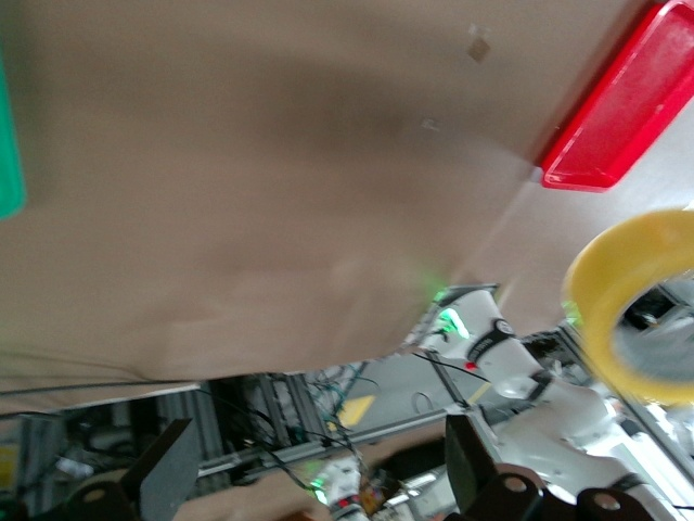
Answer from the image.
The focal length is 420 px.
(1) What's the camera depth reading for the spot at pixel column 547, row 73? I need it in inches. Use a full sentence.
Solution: The spot at pixel column 547, row 73 sits 24.9 in from the camera.
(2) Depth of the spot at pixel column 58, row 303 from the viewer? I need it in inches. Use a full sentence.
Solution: From the viewpoint of this photo, the spot at pixel column 58, row 303 is 22.4 in away.
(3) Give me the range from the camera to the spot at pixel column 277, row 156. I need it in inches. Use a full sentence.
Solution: Measured from the camera, the spot at pixel column 277, row 156 is 21.5 in away.
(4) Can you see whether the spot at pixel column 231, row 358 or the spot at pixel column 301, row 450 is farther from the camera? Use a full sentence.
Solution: Of the spot at pixel column 231, row 358 and the spot at pixel column 301, row 450, the more remote from the camera is the spot at pixel column 301, row 450.
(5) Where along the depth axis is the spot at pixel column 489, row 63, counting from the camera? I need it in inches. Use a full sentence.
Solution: The camera sees the spot at pixel column 489, row 63 at a depth of 22.7 in.
